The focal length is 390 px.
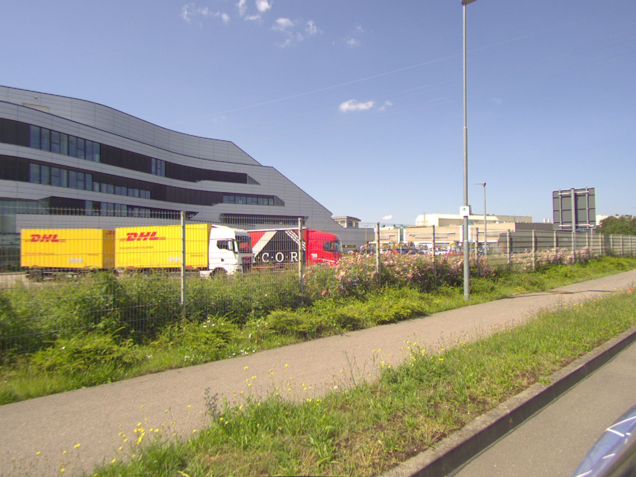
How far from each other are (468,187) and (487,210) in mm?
13512

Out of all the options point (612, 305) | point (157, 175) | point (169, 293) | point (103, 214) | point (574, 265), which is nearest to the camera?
point (169, 293)

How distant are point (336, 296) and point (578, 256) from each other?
17.2 m

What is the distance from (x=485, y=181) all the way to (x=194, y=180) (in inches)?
2361

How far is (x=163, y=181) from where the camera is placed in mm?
66287

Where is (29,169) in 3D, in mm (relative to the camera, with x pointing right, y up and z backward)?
(-34298, 7846, -45385)

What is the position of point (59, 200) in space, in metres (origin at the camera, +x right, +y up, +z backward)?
(-32.95, 4.66, -49.00)

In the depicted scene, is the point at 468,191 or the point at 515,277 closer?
the point at 468,191

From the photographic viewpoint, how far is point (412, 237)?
1076cm

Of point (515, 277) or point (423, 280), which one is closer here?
point (423, 280)

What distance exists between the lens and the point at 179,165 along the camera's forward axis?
70164 millimetres

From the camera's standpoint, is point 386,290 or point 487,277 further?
point 487,277

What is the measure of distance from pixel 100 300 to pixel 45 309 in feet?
3.10

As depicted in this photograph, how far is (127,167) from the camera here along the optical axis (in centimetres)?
5915

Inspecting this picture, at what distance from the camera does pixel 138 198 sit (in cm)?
6113

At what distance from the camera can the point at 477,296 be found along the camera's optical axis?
11034 millimetres

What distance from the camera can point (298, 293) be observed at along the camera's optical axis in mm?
7898

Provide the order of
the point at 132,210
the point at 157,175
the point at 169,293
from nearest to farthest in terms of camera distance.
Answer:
the point at 169,293
the point at 132,210
the point at 157,175

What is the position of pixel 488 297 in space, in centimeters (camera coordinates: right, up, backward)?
(467, -156, -1106)

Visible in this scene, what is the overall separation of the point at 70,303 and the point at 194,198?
2785 inches

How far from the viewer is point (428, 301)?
9450 millimetres

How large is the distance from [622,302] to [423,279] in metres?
4.34

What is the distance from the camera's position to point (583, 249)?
20632 millimetres
